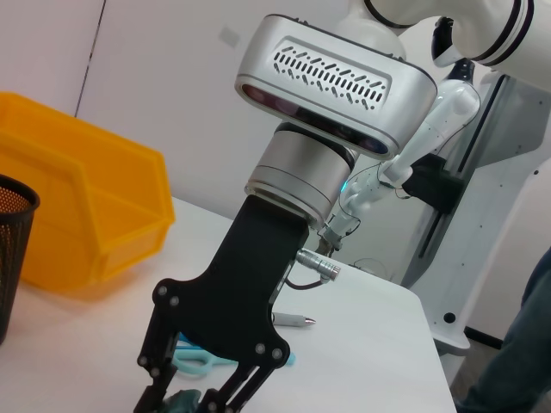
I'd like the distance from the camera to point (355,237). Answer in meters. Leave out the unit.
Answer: 2.258
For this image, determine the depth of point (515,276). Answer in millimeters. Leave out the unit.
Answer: 2582
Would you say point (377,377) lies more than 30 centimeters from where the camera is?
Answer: yes
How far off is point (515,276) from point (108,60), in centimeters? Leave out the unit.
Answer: 235.3
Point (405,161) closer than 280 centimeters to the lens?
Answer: yes
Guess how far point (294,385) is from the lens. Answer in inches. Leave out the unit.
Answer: 17.2
